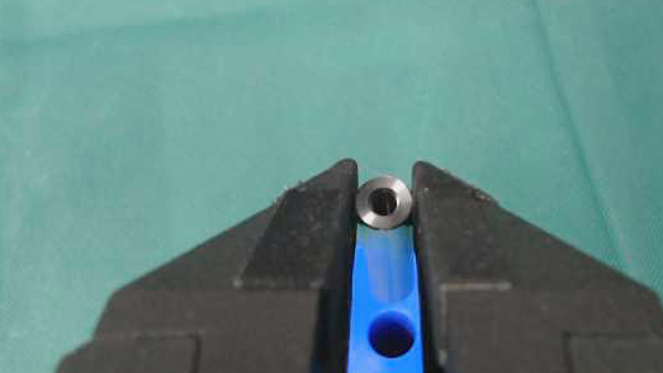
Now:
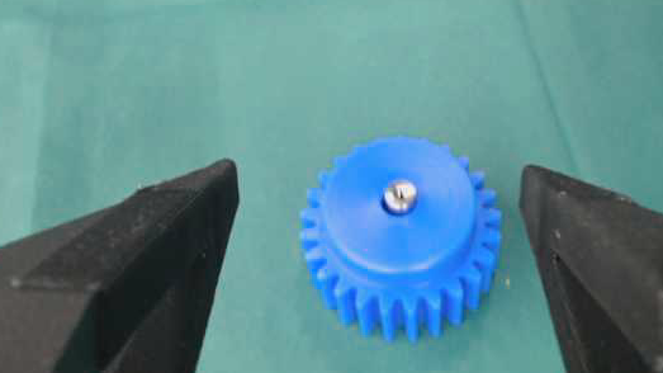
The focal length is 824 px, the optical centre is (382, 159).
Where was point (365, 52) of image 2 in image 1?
[351, 90]
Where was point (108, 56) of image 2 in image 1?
[31, 94]
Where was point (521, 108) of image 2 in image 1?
[546, 166]
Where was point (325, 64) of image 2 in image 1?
[300, 105]
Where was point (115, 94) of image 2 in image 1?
[39, 145]
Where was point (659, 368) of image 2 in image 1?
on the gripper
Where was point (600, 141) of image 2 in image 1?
[645, 211]
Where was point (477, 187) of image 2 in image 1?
hidden
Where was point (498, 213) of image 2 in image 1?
hidden
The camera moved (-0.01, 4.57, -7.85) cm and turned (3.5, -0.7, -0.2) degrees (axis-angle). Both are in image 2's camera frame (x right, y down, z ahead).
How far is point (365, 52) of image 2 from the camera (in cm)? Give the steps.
Match in image 1: (351, 90)
Lens distortion: small
With the camera's turn undone = (351, 90) rotated by (-3.5, 0.7, 0.2) degrees = (361, 140)
Shift in y = 140 − 52 = 88 px
Pixels from centre = 140 − 159 = -19 px
Depth = (focal length × move down − pixels from centre × move ahead) / shift = (824 × 4.57 − (-19) × (-7.85)) / 88 = (3765.68 − 149.15) / 88 = 3616.53 / 88 = 41.1 cm
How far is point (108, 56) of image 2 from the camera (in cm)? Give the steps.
Match in image 1: (31, 94)
Lens distortion: small
With the camera's turn undone = (31, 94) rotated by (-3.5, 0.7, 0.2) degrees = (44, 143)
Shift in y = 143 − 56 = 87 px
Pixels from centre = 143 − 159 = -16 px
Depth = (focal length × move down − pixels from centre × move ahead) / shift = (824 × 4.57 − (-16) × (-7.85)) / 87 = (3765.68 − 125.6) / 87 = 3640.08 / 87 = 41.8 cm
